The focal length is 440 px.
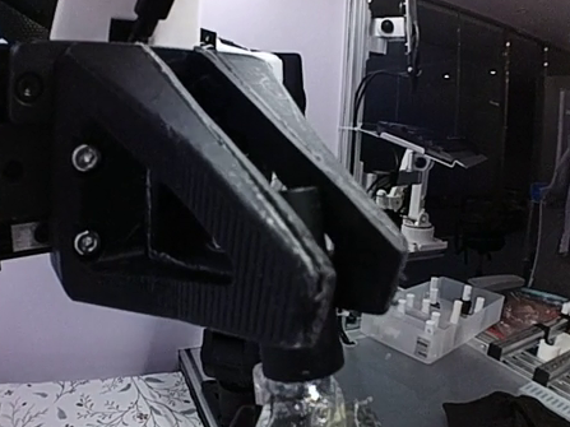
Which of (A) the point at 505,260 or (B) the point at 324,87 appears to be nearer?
(B) the point at 324,87

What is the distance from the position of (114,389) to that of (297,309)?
0.623m

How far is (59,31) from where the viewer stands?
0.365 ft

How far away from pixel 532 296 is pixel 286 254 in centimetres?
160.7

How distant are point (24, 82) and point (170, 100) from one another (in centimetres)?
4.0

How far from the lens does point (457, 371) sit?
0.656m

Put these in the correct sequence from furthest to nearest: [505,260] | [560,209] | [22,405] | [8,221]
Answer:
[505,260]
[560,209]
[22,405]
[8,221]

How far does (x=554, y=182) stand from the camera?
1370 millimetres

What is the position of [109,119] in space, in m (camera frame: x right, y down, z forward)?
(-0.036, -0.019, 0.082)

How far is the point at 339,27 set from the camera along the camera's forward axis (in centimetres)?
70.8

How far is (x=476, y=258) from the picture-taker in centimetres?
331.5

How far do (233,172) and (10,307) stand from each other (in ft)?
2.226

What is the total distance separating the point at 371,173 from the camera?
2.507 ft

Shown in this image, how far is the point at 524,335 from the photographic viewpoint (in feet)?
2.390

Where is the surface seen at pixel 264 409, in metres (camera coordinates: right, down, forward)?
(-0.004, 0.039, 0.080)

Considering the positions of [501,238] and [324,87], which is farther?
[501,238]

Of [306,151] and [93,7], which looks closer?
[306,151]

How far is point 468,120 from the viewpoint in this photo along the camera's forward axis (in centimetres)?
380.8

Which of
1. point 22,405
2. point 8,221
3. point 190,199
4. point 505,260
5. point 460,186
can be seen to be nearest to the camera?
point 190,199

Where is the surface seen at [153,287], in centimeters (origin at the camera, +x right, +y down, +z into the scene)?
(-2.8, 1.6, 8.9)

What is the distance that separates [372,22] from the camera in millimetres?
705

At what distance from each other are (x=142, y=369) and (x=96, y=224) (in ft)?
2.210

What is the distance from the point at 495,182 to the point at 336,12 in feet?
12.862
